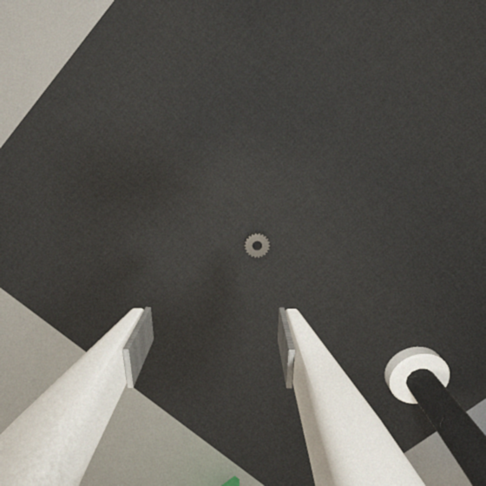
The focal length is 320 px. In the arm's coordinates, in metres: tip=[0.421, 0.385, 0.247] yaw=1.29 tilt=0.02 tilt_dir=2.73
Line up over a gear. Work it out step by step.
Gear: pixel (257, 249)
Going straight down, the gripper lands at: (231, 201)
Error right in the picture ≈ 0.034 m
Error up in the picture ≈ -0.061 m
Picture right, in the arm's axes = (cos(yaw), sin(yaw)) = (cos(1.29), sin(1.29)) = (0.277, 0.961)
Picture up, in the arm's axes = (-sin(yaw), cos(yaw)) = (-0.961, 0.277)
Move = error right × picture right + error up × picture up = 0.034 × (0.277, 0.961) + (-0.061) × (-0.961, 0.277) = (0.068, 0.016) m
Goal = tip + move = (0.421, 0.385) + (0.068, 0.016) = (0.489, 0.401) m
Distance to move = √(0.068² + 0.016²) = 0.070 m
Lined up before the move (within 0.02 m)? 0.070 ≥ 0.02, so no
